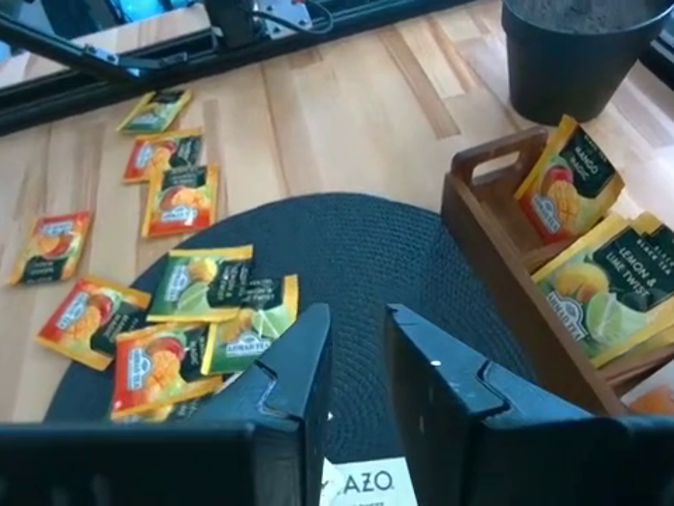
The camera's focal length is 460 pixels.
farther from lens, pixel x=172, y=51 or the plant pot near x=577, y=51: pixel x=172, y=51
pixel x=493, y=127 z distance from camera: 16.4 inches
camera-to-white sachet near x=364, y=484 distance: 10.4 inches
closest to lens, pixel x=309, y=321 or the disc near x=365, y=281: pixel x=309, y=321
